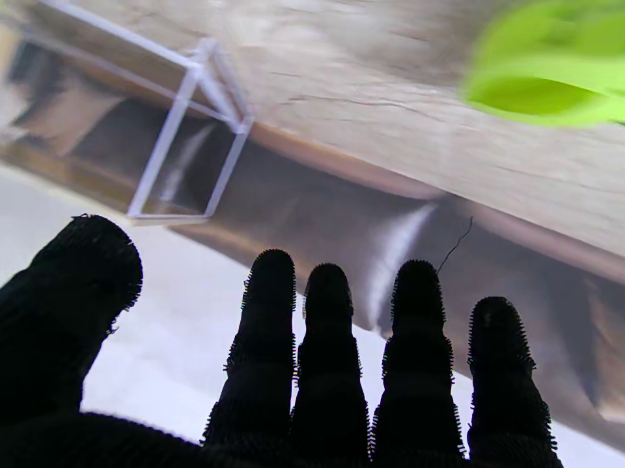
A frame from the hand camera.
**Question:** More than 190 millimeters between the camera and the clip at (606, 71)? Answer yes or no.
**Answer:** No.

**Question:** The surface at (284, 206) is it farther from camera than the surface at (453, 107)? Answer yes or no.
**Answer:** Yes.

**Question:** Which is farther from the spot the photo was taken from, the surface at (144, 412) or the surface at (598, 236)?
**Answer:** The surface at (144, 412).

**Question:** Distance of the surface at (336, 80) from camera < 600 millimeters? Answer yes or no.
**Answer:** Yes.

